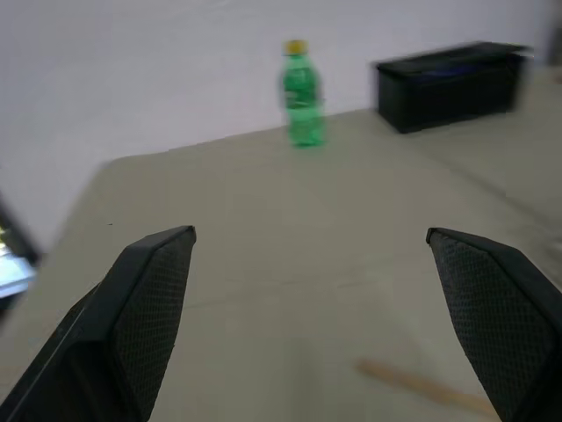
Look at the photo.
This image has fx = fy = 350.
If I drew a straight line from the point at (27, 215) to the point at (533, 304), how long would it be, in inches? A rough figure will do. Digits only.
42
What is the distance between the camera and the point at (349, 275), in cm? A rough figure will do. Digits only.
34
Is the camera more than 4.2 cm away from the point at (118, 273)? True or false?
true
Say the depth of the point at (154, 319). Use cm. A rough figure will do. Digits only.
7
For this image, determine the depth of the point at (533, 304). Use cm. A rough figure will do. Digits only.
6
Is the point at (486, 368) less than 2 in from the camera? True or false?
false
